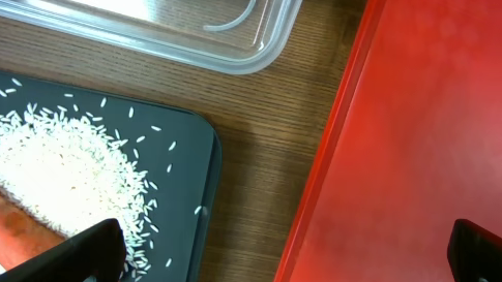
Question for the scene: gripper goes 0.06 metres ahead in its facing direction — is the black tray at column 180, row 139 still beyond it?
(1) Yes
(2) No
(1) Yes
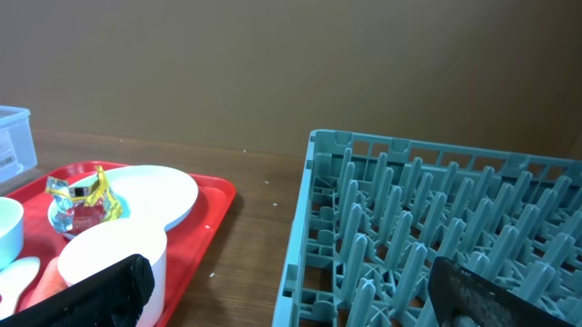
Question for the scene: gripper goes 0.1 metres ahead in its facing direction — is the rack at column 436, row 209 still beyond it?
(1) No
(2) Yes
(2) Yes
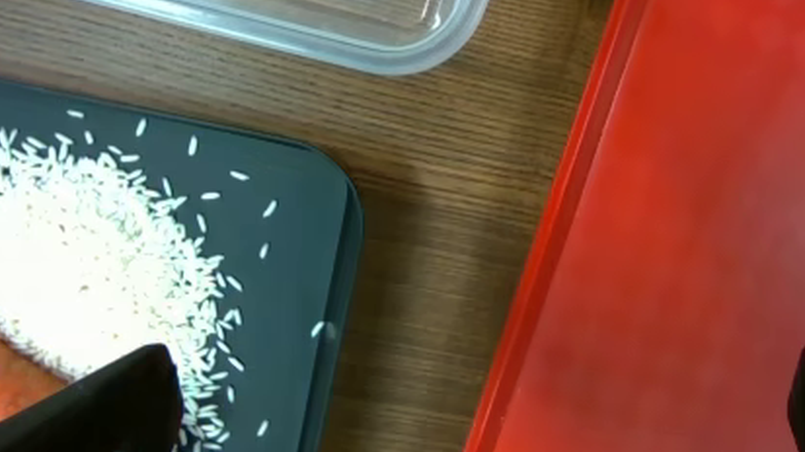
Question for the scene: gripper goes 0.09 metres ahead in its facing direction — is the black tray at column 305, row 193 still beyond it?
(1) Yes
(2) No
(1) Yes
